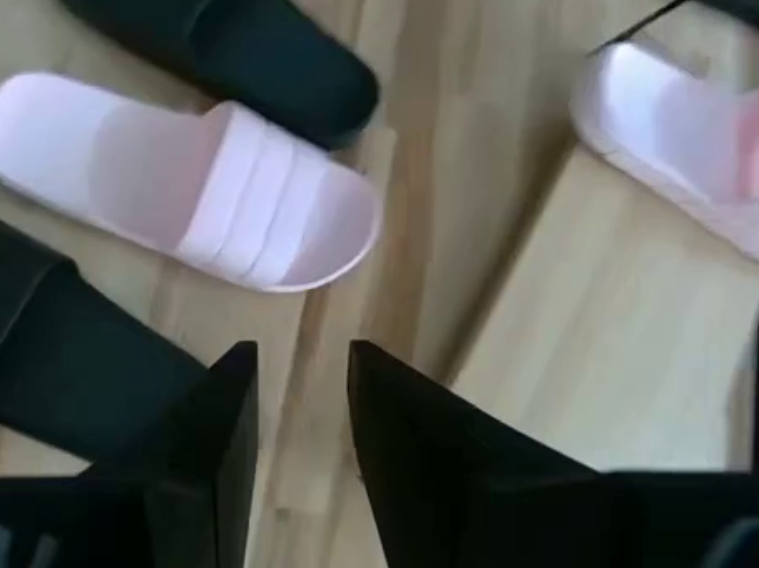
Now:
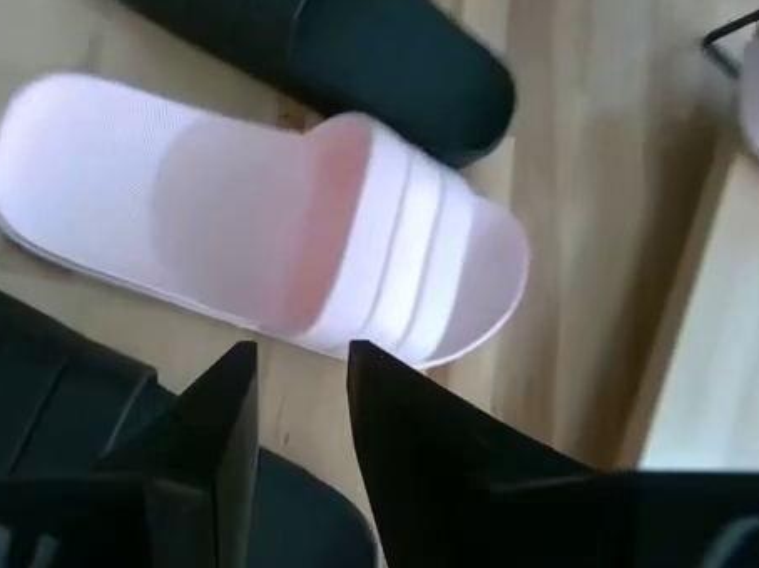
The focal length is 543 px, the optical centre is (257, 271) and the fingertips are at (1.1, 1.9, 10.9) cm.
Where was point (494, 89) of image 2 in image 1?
[359, 83]
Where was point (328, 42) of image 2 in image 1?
[224, 52]
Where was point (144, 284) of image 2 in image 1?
[81, 212]
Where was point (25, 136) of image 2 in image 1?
[4, 110]
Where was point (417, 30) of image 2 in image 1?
[298, 42]
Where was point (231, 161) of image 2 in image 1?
[146, 133]
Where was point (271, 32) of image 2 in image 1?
[176, 46]
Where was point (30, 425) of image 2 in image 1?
out of view
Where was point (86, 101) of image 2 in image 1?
[45, 90]
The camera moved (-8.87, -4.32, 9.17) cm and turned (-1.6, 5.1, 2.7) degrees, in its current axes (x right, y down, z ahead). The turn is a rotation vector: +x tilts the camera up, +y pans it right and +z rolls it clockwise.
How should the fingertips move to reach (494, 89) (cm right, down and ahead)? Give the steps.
Same point in image 1: (359, 83)
Lens distortion: small
Without the rotation = (359, 83) rotated by (1.6, -5.1, -2.7) degrees = (301, 65)
Disparity in x = 301 - 494 = -193 px
Pixels from centre = 301 - 257 = 44 px
Depth = (focal length * move right - pixels from centre * move ahead) / disparity = (543 * (-8.87) - 44 * 9.17) / (-193) = (-4816.41 - 403.48) / (-193) = -5219.89 / (-193) = 27.0 cm
Right of the camera = (x - centre x) * depth / focal length = (494 - 257) * 27.0 / 543 = 11.8 cm
Down from the camera = (y - centre y) * depth / focal length = (89 - 271) * 27.0 / 543 = -9.0 cm
From the fingertips = (right, down, depth) - fingertips = (11.8, -9.0, 27.0) - (1.1, 1.9, 10.9) = (10.7, -10.9, 16.1) cm
Between the fingers? no
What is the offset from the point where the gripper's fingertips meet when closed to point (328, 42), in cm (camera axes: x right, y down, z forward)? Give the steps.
Same point in image 1: (224, 52)
Lens distortion: small
Without the rotation = (224, 52) rotated by (1.6, -5.1, -2.7) degrees = (163, 35)
Disparity in x = 163 - 328 = -165 px
Pixels from centre = 163 - 257 = -94 px
Depth = (focal length * move right - pixels from centre * move ahead) / disparity = (543 * (-8.87) - (-94) * 9.17) / (-165) = (-4816.41 - (-861.98)) / (-165) = -3954.43 / (-165) = 24.0 cm
Right of the camera = (x - centre x) * depth / focal length = (328 - 257) * 24.0 / 543 = 3.1 cm
Down from the camera = (y - centre y) * depth / focal length = (42 - 271) * 24.0 / 543 = -10.1 cm
From the fingertips = (right, down, depth) - fingertips = (3.1, -10.1, 24.0) - (1.1, 1.9, 10.9) = (2.0, -12.0, 13.1) cm
Between the fingers? no
